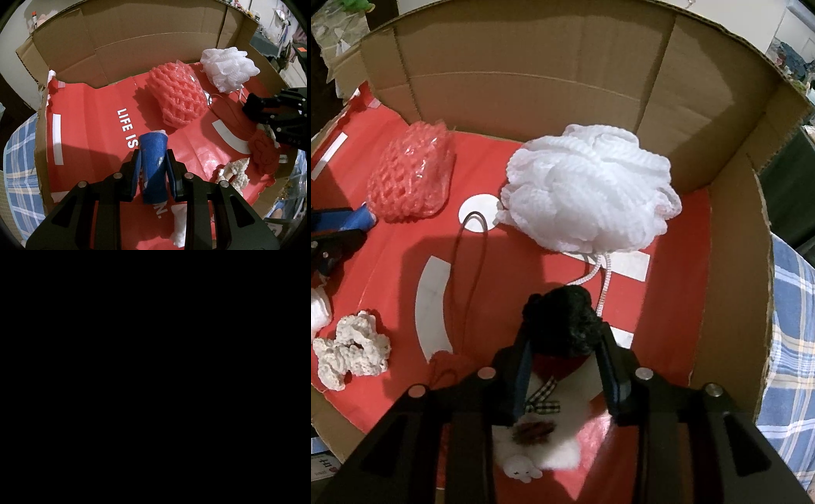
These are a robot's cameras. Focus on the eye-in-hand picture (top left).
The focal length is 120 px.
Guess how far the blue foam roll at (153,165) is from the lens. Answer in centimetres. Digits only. 10.4
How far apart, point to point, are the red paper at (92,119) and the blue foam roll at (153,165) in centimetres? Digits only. 9.4
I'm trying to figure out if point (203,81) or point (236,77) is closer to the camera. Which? point (236,77)
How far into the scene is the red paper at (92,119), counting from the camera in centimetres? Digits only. 13.5
